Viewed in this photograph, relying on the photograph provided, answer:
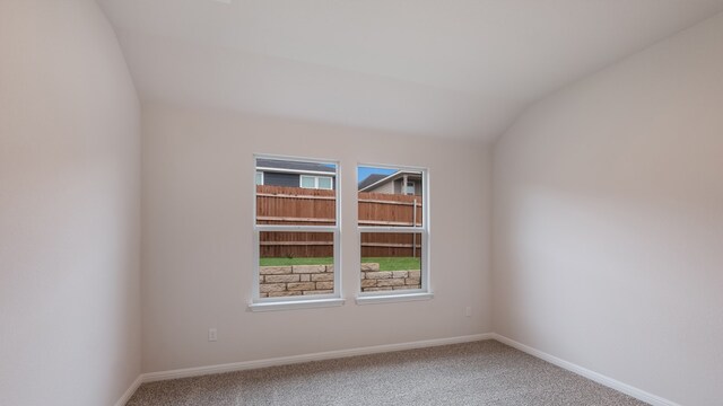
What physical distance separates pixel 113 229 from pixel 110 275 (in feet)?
1.02

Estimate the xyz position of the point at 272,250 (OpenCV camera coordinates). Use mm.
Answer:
(-872, 472, 3504)

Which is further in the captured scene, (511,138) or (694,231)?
(511,138)

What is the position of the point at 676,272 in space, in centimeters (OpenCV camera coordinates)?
(224, 49, 254)

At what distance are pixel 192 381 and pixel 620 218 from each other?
3.79 m

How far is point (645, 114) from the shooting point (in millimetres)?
2756

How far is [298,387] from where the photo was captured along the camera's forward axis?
9.49 feet

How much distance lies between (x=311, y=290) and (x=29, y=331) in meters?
2.33

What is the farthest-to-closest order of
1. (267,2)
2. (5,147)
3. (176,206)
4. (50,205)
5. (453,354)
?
(453,354)
(176,206)
(267,2)
(50,205)
(5,147)

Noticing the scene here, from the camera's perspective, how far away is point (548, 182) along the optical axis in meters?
3.57

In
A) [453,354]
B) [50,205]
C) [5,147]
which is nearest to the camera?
[5,147]

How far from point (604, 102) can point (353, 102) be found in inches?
86.4

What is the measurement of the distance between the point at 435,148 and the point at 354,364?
8.08 ft

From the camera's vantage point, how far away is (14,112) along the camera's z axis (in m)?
1.41

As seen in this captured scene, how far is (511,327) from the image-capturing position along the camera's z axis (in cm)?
398

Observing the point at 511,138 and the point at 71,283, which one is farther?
the point at 511,138

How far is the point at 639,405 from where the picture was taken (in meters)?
2.61

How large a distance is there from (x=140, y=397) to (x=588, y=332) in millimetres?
3702

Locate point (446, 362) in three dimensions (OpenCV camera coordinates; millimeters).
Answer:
(823, 1543, 3439)

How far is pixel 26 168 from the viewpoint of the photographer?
1.50m

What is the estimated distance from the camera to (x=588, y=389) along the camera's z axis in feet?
9.39

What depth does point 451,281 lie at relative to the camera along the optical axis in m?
4.11

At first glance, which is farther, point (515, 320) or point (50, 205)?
point (515, 320)
